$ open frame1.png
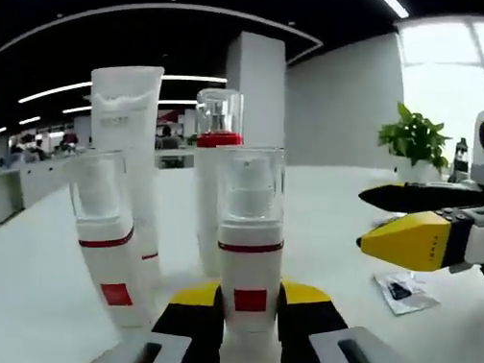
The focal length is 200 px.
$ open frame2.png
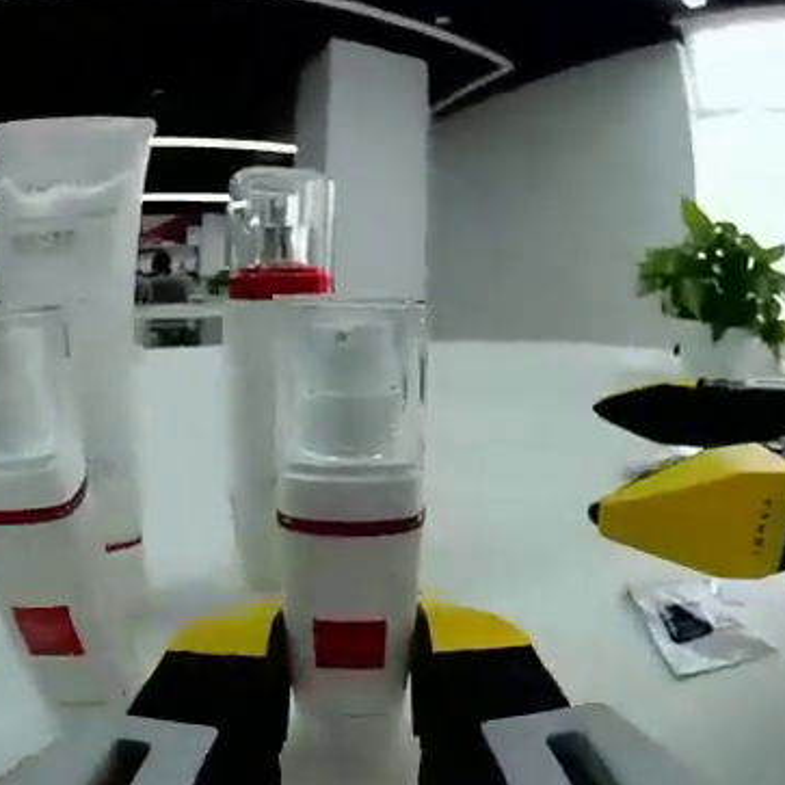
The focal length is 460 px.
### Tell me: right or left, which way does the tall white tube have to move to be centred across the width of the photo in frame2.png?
right

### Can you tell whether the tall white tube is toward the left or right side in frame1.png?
left

